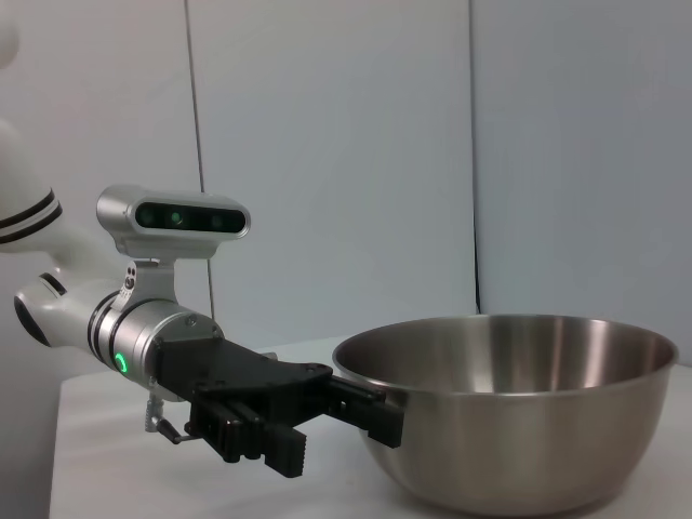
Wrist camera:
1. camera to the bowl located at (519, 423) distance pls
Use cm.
Depth: 36.4 cm.
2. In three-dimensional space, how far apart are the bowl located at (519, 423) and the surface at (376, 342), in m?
I'd say 0.175 m.
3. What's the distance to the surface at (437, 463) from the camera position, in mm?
It's 385 mm away.
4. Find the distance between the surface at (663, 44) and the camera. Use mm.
Roughly 654 mm from the viewpoint.
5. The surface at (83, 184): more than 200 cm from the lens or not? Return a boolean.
False
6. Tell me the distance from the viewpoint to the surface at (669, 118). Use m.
I'd say 0.657 m.
